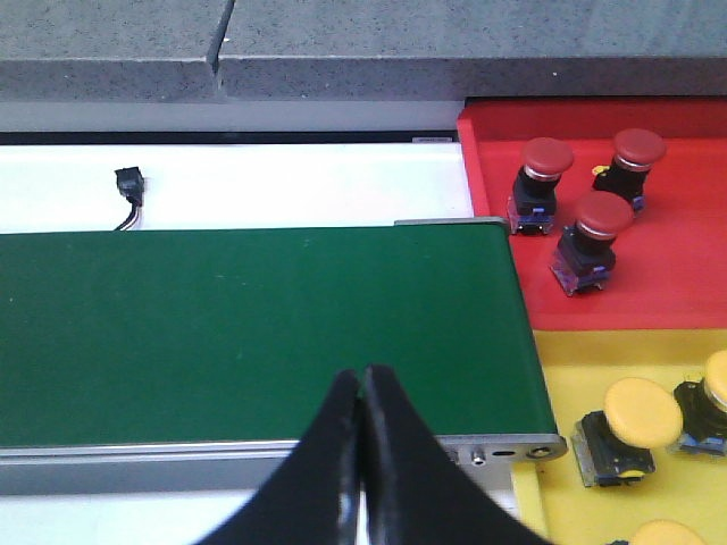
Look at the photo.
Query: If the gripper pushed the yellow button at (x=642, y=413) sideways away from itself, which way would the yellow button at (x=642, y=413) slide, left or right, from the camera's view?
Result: right
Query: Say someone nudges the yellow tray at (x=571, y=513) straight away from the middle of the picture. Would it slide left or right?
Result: right
